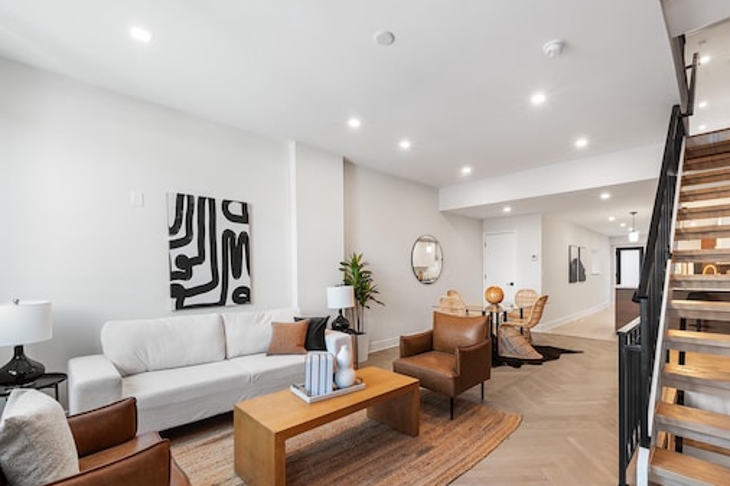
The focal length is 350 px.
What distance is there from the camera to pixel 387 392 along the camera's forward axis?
7.83ft

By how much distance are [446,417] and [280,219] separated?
298 cm

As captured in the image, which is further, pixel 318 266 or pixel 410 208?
pixel 410 208

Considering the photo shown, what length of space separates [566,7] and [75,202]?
402 centimetres

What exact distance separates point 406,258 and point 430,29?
3993 millimetres

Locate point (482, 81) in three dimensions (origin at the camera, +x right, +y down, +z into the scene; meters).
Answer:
(1.02, -1.36, 2.95)

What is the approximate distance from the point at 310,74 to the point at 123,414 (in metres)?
2.66

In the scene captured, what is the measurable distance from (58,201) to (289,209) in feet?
6.85

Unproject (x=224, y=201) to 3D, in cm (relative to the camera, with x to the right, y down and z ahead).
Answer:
(-150, -44, 404)

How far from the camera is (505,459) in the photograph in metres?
2.20

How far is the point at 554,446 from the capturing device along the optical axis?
7.57 feet

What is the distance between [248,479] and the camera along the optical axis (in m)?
2.10

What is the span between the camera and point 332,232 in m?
4.82

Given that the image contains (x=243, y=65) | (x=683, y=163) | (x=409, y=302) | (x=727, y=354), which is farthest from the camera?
(x=409, y=302)

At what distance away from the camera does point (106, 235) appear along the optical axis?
3392 millimetres

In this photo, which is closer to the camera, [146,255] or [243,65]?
[243,65]

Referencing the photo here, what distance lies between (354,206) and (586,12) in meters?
3.68

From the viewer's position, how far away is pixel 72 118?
3331 mm

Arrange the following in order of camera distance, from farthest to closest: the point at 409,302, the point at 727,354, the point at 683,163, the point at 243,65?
the point at 409,302 → the point at 683,163 → the point at 243,65 → the point at 727,354

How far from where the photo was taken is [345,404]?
2202mm

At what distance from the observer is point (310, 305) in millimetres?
4569

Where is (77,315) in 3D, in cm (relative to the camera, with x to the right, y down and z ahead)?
(-243, 64, 323)
